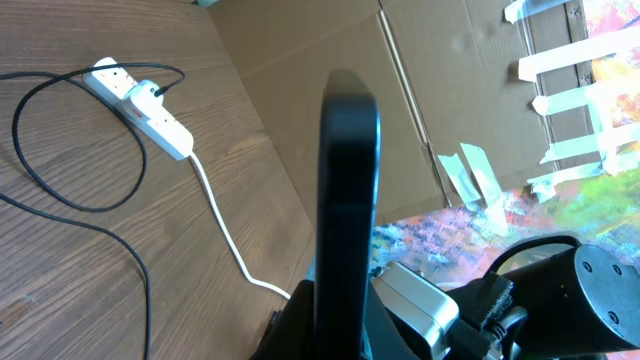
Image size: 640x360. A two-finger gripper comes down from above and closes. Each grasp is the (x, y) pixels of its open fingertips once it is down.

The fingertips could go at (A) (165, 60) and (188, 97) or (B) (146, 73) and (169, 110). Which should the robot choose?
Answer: B

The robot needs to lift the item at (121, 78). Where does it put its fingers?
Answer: [[142, 68], [169, 108]]

